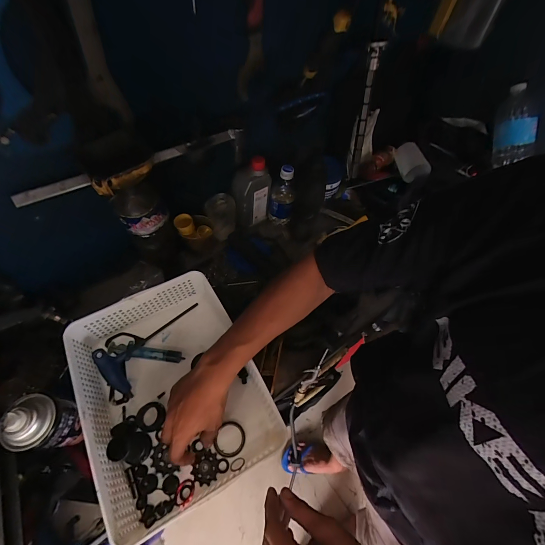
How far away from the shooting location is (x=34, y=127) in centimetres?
36.8

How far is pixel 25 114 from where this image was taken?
14.11 inches

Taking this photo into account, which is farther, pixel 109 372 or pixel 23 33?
pixel 109 372

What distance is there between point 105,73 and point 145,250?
0.28 m

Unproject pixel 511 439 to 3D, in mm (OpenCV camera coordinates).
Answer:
(164, 114, 200)

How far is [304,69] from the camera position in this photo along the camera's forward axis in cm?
50.8

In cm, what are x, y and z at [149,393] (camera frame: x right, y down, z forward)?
(-21.1, 20.7, 50.0)

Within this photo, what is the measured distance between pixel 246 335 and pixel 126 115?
37.5 centimetres

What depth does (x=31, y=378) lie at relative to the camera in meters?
0.43

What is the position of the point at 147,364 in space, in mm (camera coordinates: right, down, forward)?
(-223, 165, 521)

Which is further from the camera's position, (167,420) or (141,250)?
(141,250)

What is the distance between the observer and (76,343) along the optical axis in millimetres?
489

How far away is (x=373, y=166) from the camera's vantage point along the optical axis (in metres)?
0.79

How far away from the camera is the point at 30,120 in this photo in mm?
364

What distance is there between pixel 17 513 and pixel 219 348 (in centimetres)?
34.7

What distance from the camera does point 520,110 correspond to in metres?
0.71

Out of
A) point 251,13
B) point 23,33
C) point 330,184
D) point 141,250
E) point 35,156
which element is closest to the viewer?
point 23,33

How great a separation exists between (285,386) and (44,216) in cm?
50.2

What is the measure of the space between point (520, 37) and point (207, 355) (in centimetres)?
92.6

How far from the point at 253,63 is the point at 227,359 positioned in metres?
0.49

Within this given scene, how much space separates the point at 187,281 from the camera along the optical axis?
546 millimetres

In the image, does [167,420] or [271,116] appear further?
[271,116]

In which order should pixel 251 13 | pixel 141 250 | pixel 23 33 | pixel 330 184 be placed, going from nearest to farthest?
pixel 23 33
pixel 251 13
pixel 141 250
pixel 330 184
